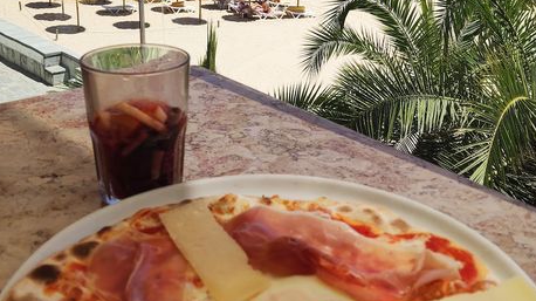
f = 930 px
Operator: How far does the camera sit from the drinking glass? No need to be exact.
Robot: 0.68 m.
Operator: How wide is the drinking glass, for grasping purposes? No need to be exact.
Robot: 0.07 m.
Operator: how long the drinking glass in real life
No need to be exact.
Robot: 0.11 m.
